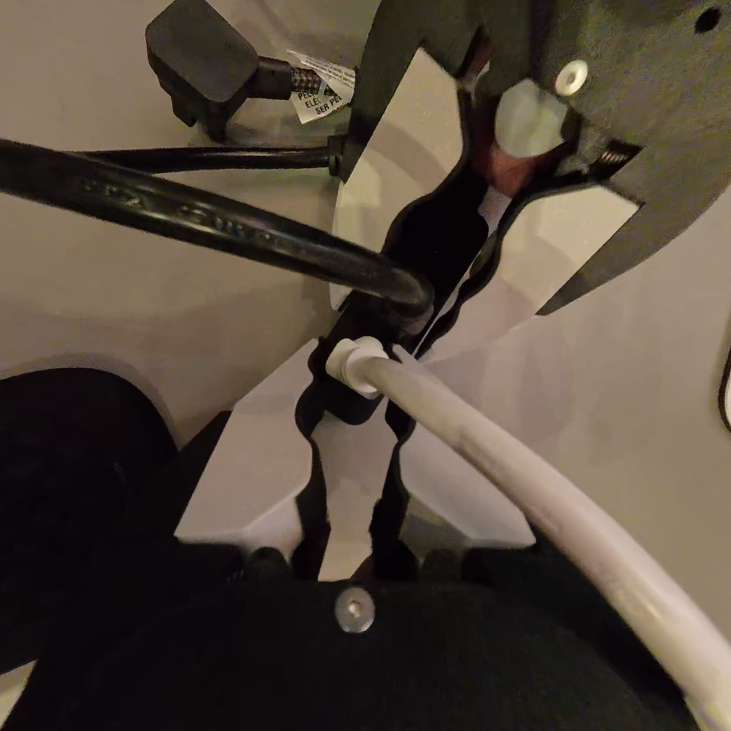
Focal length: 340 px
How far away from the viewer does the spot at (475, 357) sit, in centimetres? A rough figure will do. about 19 cm
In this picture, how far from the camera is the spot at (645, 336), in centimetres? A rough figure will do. about 20 cm
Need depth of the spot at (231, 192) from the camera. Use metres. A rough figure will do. about 0.17 m
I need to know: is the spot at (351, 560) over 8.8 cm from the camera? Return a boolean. true
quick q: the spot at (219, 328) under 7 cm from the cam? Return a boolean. false
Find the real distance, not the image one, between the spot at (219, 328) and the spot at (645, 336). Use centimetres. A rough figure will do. about 24 cm
